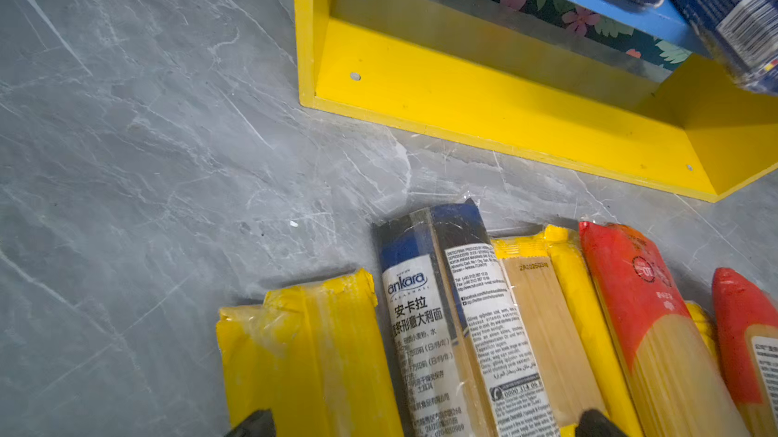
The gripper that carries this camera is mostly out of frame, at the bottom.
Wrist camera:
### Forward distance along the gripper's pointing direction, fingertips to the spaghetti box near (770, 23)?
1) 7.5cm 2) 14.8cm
2

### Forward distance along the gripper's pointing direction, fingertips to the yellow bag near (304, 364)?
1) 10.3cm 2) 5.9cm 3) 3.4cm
2

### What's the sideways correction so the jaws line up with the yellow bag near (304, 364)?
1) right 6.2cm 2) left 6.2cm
2

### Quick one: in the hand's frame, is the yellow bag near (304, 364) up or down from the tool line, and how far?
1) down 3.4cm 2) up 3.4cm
1

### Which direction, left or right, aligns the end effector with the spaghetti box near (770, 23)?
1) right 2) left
1

